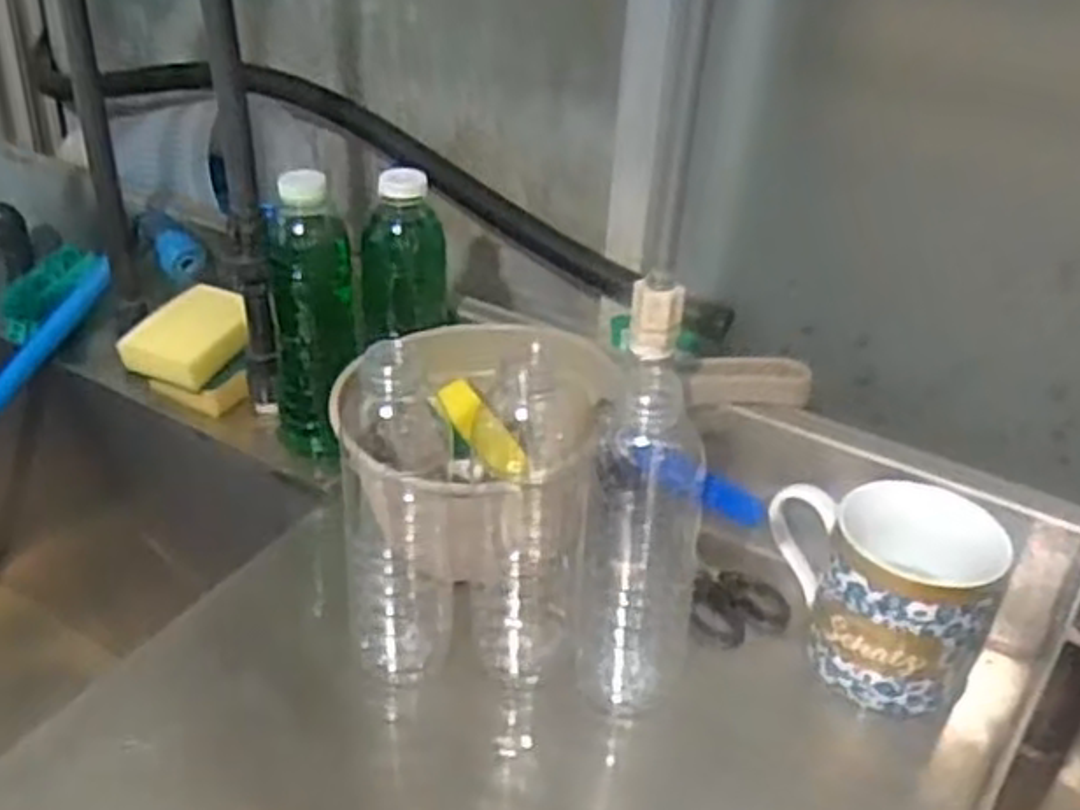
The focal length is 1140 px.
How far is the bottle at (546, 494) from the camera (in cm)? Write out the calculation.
Opposite edges: (544, 342), (518, 684)
Real size ≈ 19.3 cm
Size in pixels = √((544 − 518)² + (684 − 342)²) = 343 px
Depth = focal length × real size / size in pixels = 1140 × 19.3 / 343 = 64.1 cm
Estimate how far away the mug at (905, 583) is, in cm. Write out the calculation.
Opposite edges: (776, 547), (1014, 547)
Real size ≈ 13.6 cm
Size in pixels = 1014 − 776 = 238 px
Depth = focal length × real size / size in pixels = 1140 × 13.6 / 238 = 65.1 cm
